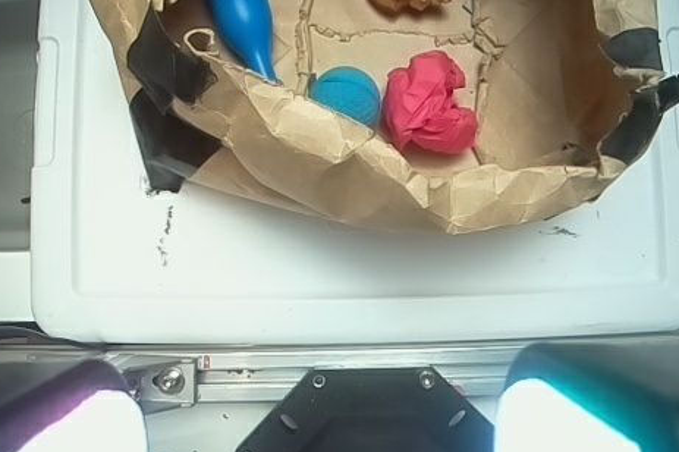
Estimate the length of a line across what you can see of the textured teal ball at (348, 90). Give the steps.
Actual size ~ 3.8 cm
Edge pixels: (318, 76), (380, 106)
Apparent size = sqrt((380 - 318)**2 + (106 - 76)**2) = 69 px
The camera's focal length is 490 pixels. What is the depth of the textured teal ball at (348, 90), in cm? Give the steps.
Depth = focal length * actual size / apparent size = 490 * 3.8 / 69 = 27.0 cm
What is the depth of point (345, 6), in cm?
30.2
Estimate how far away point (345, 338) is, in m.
0.28
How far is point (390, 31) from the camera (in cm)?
30.0
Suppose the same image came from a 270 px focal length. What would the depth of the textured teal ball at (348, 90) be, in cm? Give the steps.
Depth = focal length * actual size / apparent size = 270 * 3.8 / 69 = 14.9 cm
